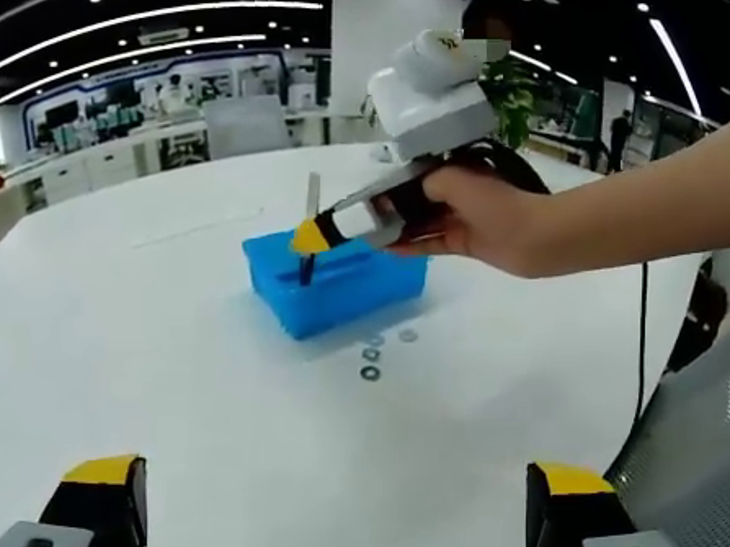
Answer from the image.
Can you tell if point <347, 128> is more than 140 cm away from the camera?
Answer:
yes
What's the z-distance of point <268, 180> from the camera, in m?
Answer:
roughly 0.752 m
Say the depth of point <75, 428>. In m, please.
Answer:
roughly 0.180 m
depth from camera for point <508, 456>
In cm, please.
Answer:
roughly 19.9 cm
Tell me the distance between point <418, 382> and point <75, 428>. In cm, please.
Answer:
roughly 28.6 cm
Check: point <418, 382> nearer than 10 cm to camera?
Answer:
no
